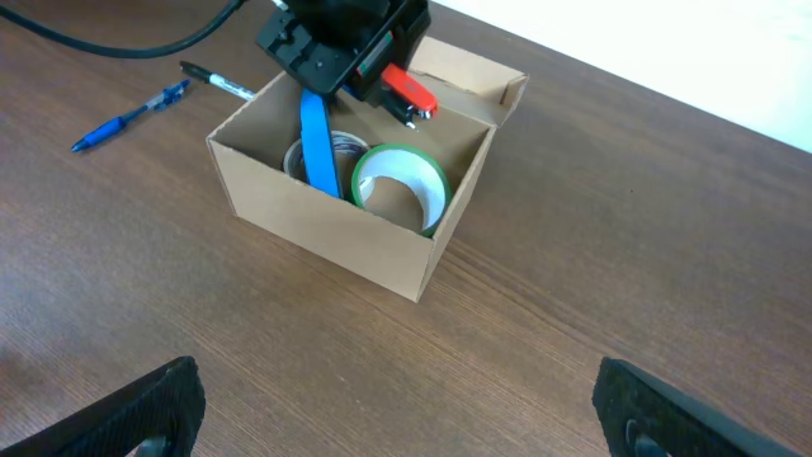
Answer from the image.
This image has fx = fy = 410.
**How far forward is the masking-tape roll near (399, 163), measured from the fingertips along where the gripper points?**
11.7 inches in the pointing direction.

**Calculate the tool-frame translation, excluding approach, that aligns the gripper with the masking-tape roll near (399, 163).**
Move the gripper 0.2 inches left and 1.3 inches down.

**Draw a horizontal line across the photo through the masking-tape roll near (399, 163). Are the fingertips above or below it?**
In the photo, the fingertips are below the masking-tape roll near (399, 163).

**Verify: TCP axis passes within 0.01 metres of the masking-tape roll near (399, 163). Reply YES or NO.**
NO.

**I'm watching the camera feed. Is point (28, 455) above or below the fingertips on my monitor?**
Point (28, 455) appears below the fingertips in the 2D image.

